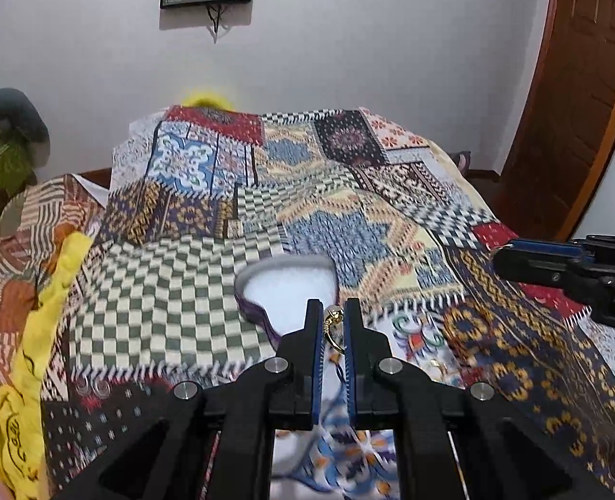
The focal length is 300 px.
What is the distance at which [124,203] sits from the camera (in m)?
0.43

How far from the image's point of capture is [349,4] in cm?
101.7

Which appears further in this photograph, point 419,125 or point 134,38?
point 419,125

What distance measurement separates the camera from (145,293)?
0.27 meters

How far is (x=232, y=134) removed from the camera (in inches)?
24.70

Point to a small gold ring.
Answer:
[332,323]

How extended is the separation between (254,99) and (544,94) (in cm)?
187.6

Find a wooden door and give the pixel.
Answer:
(588, 69)

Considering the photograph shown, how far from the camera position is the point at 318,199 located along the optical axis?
432 millimetres

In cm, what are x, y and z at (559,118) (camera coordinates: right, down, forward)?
(161.0, -83.9, 123.8)

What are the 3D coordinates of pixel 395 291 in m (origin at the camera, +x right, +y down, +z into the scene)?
(0.083, 0.040, 0.268)

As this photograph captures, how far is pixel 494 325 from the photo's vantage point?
9.13 inches

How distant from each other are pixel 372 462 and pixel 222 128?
0.68 metres

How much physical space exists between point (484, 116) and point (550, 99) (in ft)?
1.74

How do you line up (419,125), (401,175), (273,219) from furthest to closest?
(419,125) > (401,175) > (273,219)

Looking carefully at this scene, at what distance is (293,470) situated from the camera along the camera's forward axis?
0.535 feet

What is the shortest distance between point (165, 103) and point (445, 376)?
57.19 inches

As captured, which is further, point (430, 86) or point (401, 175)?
point (430, 86)

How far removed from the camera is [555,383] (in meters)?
0.16

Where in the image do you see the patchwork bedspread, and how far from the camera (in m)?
(152, 299), 0.268 m

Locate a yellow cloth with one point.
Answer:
[37,357]

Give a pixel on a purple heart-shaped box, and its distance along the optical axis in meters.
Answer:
[286,290], 0.280 meters
